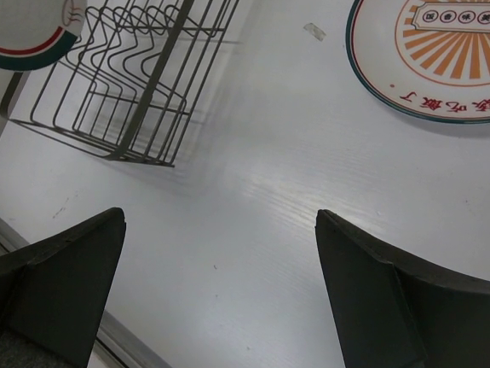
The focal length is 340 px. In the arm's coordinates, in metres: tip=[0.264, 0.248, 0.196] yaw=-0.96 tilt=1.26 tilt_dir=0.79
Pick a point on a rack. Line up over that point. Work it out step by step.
Rack: at (128, 84)
Going straight down, the gripper lands at: (326, 254)
Offset right in the picture ~ -0.261 m
Offset up in the picture ~ 0.255 m
Picture right, in the arm's axes = (cos(yaw), sin(yaw)) = (cos(-0.96), sin(-0.96)) = (0.574, -0.819)
Picture up, in the arm's axes = (-sin(yaw), cos(yaw)) = (0.819, 0.574)
Move = offset right * picture right + offset up * picture up = -0.261 * (0.574, -0.819) + 0.255 * (0.819, 0.574) = (0.059, 0.360) m
New position = tip + move = (0.264, 0.248) + (0.059, 0.360) = (0.323, 0.608) m
Distance to move = sqrt(0.059**2 + 0.360**2) = 0.365 m
Lined up to begin with (within 0.02 m)? 0.365 >= 0.02, so no
